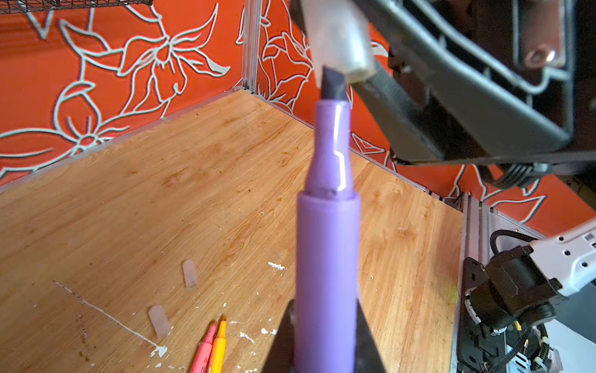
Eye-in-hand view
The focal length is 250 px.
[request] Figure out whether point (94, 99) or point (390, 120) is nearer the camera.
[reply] Point (390, 120).
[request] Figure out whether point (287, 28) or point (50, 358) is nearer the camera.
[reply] Point (50, 358).
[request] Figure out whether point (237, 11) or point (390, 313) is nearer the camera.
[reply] Point (390, 313).
